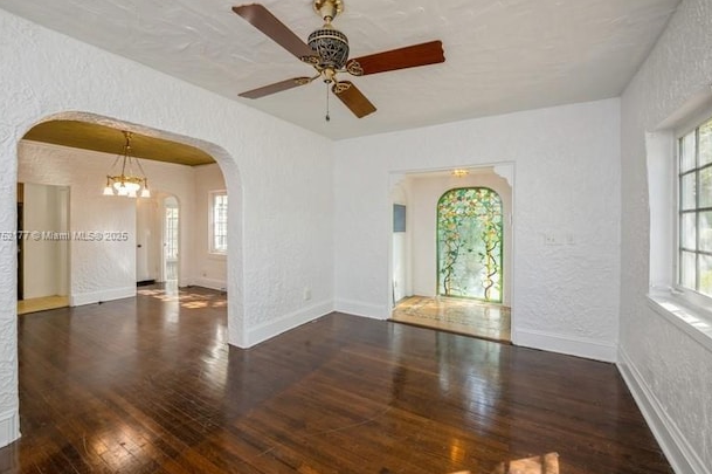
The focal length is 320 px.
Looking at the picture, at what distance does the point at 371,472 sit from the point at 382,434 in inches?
13.0

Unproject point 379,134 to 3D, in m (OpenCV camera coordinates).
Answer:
(0.32, -1.44, 4.45)

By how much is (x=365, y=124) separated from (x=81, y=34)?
2.75 m

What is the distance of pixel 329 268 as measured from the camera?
15.8 ft

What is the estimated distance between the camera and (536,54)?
234cm

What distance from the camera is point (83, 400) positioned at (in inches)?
93.2

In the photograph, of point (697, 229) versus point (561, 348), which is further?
point (561, 348)

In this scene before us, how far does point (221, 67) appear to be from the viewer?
2516 millimetres

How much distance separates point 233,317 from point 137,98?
2.27 meters

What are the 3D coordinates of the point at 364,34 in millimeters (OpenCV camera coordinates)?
(51, -1314, 2060)

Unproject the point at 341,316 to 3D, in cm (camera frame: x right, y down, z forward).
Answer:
(-21, 116, 463)

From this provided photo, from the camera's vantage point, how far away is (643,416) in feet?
7.40

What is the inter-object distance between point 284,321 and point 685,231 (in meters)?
3.71

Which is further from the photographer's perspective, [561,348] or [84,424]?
[561,348]

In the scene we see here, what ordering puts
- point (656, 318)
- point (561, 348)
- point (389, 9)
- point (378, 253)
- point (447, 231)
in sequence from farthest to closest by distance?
point (447, 231) → point (378, 253) → point (561, 348) → point (656, 318) → point (389, 9)

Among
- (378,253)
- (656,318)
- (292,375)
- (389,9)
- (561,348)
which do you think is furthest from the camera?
(378,253)

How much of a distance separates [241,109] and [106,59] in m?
1.23

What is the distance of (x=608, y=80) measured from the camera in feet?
9.04

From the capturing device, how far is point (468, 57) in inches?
93.6

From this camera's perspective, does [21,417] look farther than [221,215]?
No

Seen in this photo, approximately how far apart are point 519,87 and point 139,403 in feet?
13.4

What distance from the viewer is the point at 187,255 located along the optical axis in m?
6.88

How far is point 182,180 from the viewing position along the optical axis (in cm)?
672
